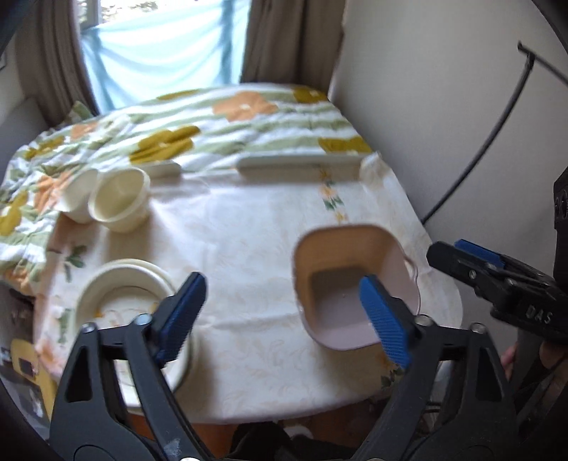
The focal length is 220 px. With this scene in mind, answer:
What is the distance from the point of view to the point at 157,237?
0.29 metres

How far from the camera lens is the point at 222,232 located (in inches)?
12.32

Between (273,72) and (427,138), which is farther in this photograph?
(273,72)

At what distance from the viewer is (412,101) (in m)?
0.65

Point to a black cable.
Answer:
[490,142]

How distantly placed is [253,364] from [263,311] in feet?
0.22

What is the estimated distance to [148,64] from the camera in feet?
3.11

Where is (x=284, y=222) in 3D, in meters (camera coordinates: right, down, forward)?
(-0.001, 0.007, 0.336)

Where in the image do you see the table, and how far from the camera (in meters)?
(249,231), 0.320 meters

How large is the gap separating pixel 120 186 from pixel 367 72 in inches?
43.52

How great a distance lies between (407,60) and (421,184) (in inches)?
20.05

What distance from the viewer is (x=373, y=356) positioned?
0.22 metres

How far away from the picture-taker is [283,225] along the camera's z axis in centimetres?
33.2

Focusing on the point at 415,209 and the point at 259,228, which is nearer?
the point at 259,228

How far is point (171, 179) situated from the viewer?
0.36 meters

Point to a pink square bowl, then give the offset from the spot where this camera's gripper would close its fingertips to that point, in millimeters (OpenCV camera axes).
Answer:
(341,284), offset (75, 54, 144)

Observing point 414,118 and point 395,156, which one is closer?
point 414,118

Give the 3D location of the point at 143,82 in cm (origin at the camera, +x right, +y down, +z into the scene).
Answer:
(-94.5, -90.8, 102.4)

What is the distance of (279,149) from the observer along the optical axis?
29.43 inches

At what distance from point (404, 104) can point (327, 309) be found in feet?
2.74
